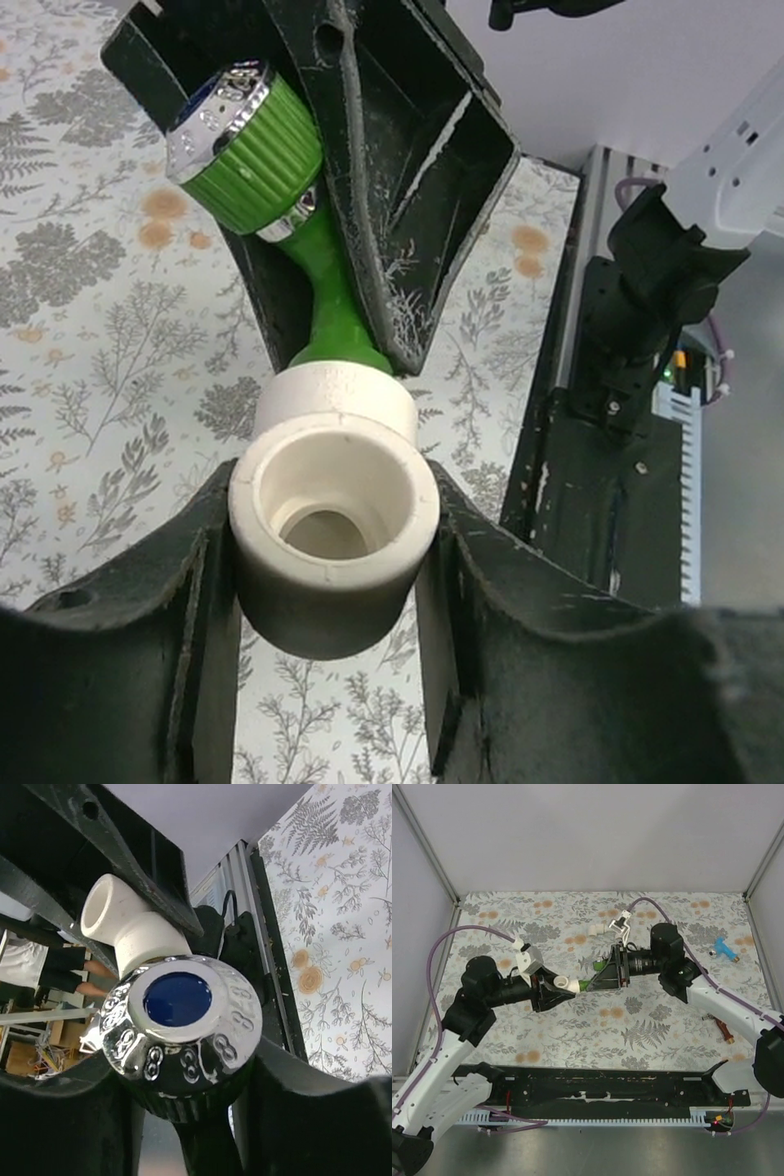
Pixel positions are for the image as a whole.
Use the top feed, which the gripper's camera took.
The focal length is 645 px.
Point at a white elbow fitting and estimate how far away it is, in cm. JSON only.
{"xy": [332, 525], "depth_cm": 12.0}
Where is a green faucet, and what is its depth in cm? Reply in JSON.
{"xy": [250, 164], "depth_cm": 15.6}
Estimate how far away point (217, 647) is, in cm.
9.7
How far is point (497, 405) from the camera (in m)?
0.523
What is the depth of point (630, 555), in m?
0.462
